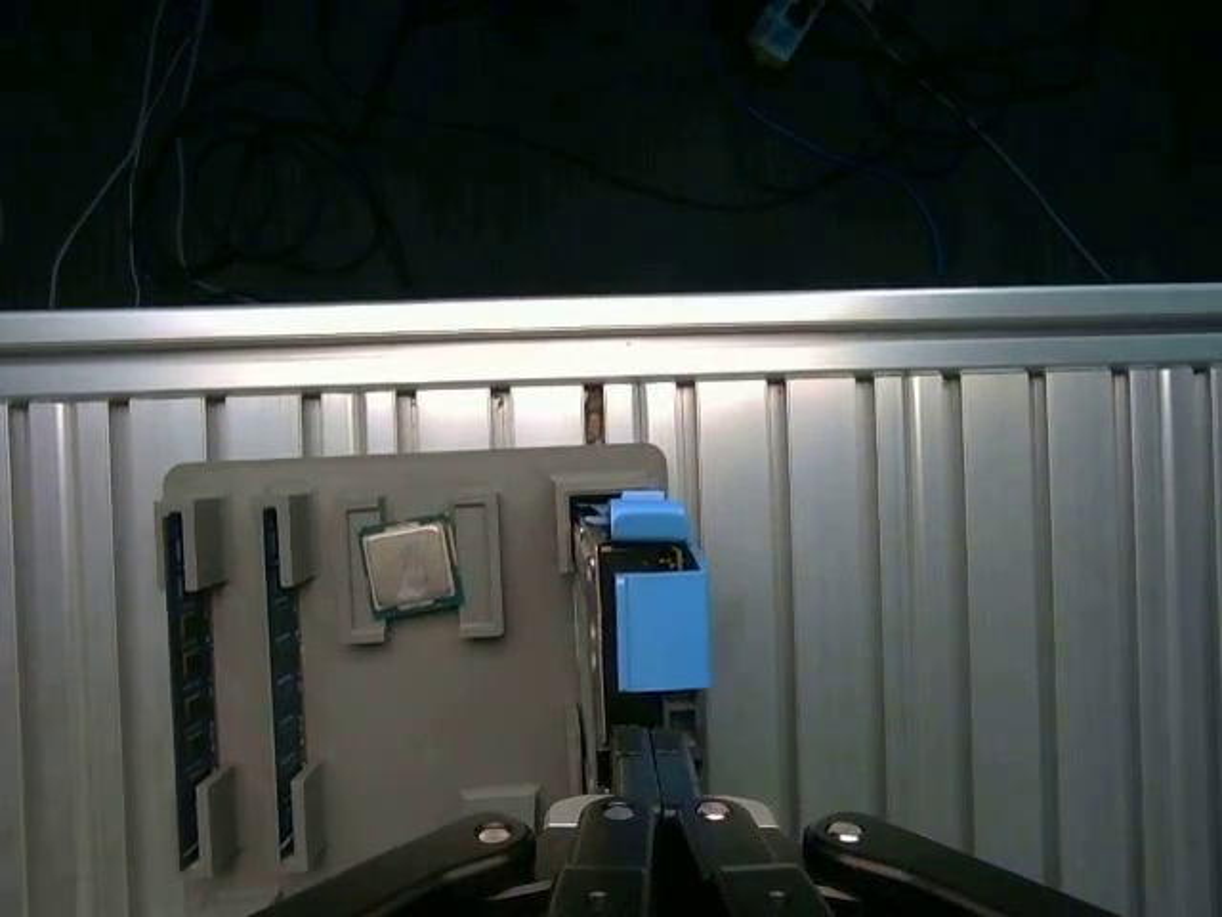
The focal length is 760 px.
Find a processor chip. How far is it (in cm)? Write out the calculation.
Position in the image: (409, 554)
Edge pixels: (404, 521), (418, 612)
Size in pixels = √((418 - 404)² + (612 - 521)²) = 92 px
True size ≈ 3.7 cm
Distance = focal length × true size / size in pixels = 760 × 3.7 / 92 = 30.6 cm
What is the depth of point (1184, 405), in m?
0.341
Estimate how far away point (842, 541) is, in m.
0.333
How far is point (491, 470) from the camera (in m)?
0.318
